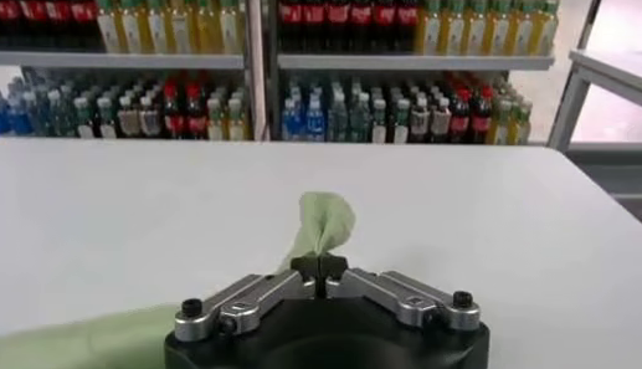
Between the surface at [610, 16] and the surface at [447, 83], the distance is 3.2 feet.
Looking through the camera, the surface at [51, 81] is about 4.6 feet away.
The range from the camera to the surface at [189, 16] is 4.1 feet.
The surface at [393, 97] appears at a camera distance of 4.7 feet.
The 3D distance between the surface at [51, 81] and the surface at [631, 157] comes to 8.7 feet.
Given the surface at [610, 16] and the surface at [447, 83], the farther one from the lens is the surface at [610, 16].
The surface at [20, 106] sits 4.5 feet from the camera.
